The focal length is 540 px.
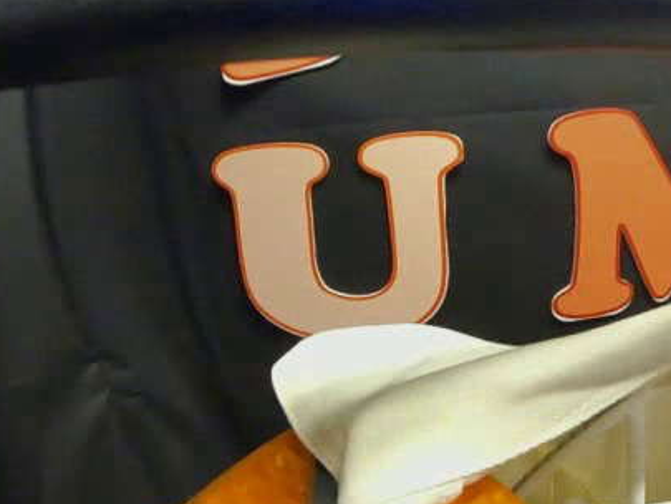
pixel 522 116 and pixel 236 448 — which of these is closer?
pixel 522 116

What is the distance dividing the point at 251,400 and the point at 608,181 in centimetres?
66.7

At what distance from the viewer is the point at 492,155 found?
2.297 ft

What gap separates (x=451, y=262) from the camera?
0.736 m

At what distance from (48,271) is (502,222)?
0.679 m

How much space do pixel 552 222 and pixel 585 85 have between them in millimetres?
231

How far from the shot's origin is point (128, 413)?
0.777m

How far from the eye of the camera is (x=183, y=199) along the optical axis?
784mm

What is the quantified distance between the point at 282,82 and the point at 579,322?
0.592 metres

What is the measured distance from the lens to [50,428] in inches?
25.75

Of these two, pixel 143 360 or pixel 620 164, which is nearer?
pixel 620 164

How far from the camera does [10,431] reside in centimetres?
59.5

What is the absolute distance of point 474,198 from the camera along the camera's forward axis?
0.714 m

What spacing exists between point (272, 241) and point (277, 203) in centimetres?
6.4

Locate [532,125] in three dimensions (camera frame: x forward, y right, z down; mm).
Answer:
(683, 277, -194)

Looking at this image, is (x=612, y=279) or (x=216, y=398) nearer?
(x=612, y=279)

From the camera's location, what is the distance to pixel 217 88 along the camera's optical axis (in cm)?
74.6

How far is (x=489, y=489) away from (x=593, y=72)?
730 mm

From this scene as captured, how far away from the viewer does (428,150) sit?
704 millimetres

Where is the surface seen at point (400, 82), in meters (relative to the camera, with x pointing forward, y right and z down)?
(0.702, 0.091, -0.268)

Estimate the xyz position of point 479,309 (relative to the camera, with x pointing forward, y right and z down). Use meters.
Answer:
(0.745, 0.206, 0.098)
